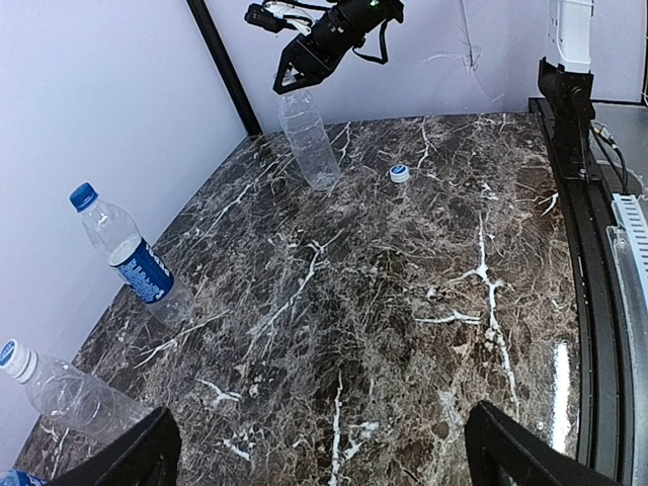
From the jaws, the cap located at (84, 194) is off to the left as seen in the photo.
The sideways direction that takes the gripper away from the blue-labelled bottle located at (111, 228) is right.
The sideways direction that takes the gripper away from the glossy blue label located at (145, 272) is right.
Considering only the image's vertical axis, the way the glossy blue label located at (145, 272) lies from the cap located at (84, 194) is down.
